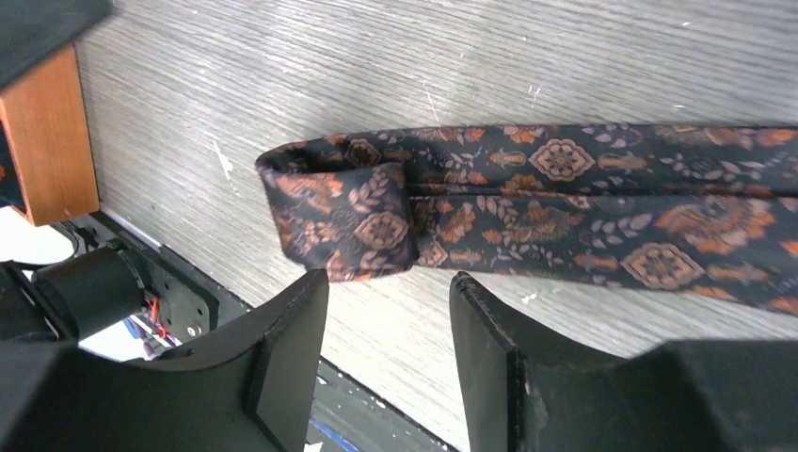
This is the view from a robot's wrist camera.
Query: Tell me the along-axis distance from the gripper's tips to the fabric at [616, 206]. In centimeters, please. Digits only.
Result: 1.1
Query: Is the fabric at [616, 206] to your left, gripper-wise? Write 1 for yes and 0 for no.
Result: 0
